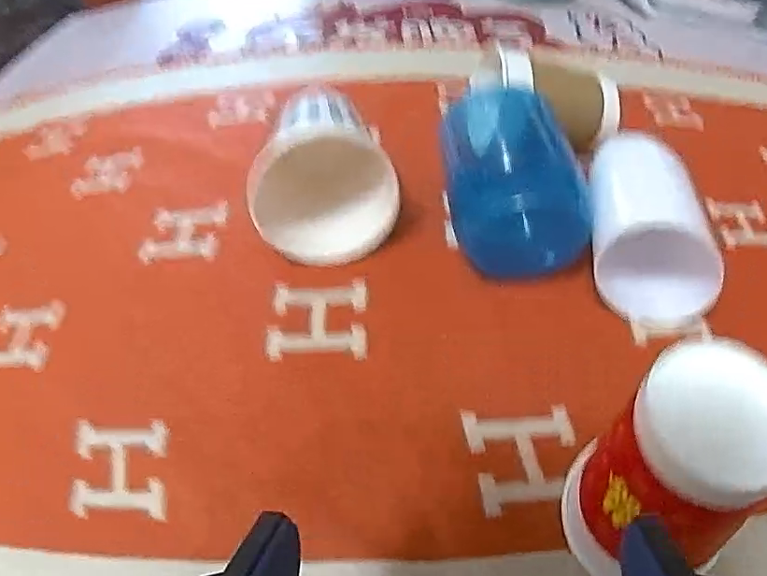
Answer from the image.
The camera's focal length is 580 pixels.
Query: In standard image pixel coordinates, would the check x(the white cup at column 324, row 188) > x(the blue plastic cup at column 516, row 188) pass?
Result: No
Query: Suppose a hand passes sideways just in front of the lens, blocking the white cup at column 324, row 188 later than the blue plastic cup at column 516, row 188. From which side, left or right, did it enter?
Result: Right
